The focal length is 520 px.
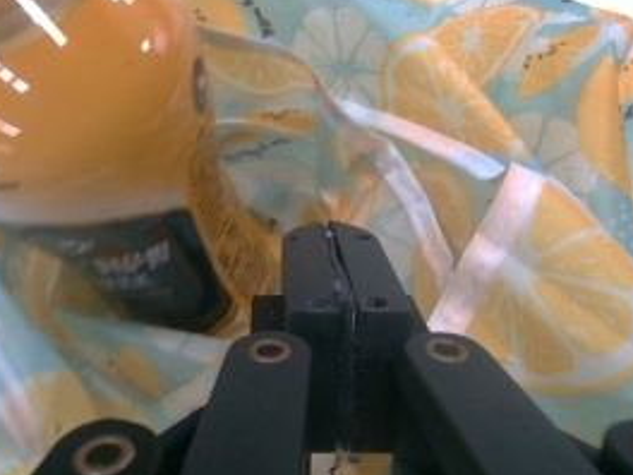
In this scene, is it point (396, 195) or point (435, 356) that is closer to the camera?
point (435, 356)

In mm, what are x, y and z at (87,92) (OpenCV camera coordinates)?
(-36, -23, 80)

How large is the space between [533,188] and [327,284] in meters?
0.084

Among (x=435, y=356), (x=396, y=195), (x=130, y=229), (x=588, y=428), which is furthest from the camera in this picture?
(x=396, y=195)

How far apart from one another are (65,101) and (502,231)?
111 mm

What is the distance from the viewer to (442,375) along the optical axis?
0.067 metres

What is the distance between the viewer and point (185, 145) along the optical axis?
101 millimetres

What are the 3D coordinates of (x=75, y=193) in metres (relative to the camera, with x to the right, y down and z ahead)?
(-0.042, -0.008, 0.088)

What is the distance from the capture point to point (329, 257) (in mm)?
101

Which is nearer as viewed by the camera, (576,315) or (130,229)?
(130,229)

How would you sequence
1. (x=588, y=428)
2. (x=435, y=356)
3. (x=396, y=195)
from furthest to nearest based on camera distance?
(x=396, y=195), (x=588, y=428), (x=435, y=356)

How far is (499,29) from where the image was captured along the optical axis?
18.9 centimetres

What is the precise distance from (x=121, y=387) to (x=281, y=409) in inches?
3.59

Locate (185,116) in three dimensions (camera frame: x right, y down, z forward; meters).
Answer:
(-0.025, -0.023, 0.097)

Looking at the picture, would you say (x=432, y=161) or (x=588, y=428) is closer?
(x=588, y=428)

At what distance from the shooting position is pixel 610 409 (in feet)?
0.413

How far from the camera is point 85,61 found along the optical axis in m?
0.079

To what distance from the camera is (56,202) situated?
0.088 meters

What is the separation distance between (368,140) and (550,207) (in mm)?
60

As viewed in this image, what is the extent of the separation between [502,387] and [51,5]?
84 mm

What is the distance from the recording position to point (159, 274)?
0.129m

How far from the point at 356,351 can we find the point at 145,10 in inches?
2.59

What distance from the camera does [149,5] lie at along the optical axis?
8.7 centimetres
